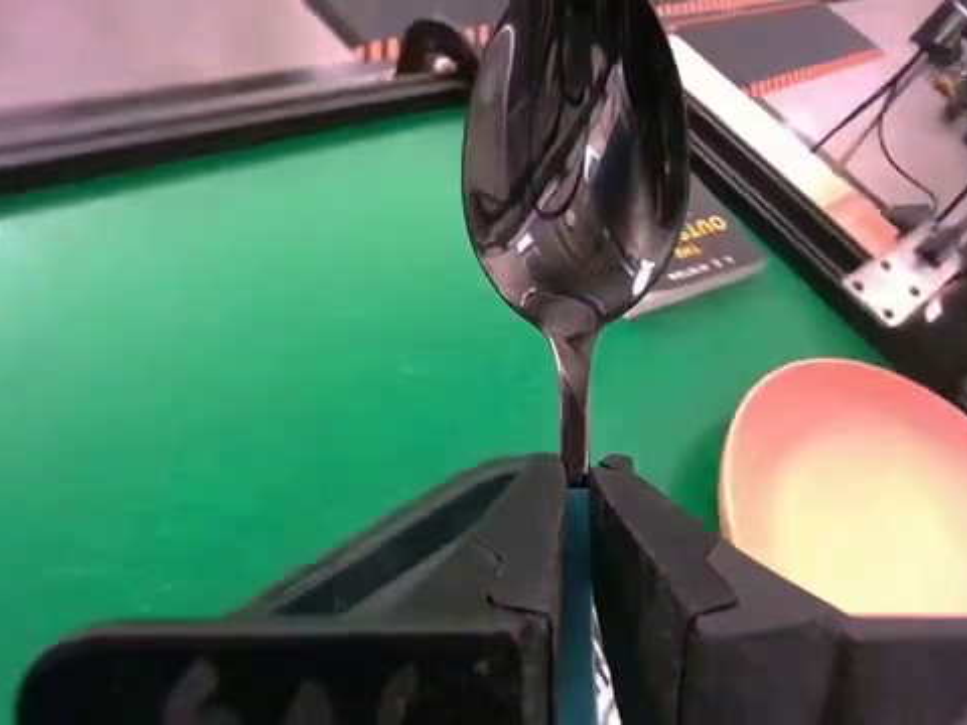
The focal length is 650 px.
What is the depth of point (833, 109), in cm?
281.9
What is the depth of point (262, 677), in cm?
3.5
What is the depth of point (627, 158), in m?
0.107
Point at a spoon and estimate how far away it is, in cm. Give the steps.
Position in the image: (575, 152)
Endpoints: (472, 242), (675, 242)
Size in pixels = 675 − 472 = 203 px
Physical size ≈ 3.5 cm
Distance from the camera = focal length × physical size ÷ size in pixels = 650 × 3.5 ÷ 203 = 11.2 cm
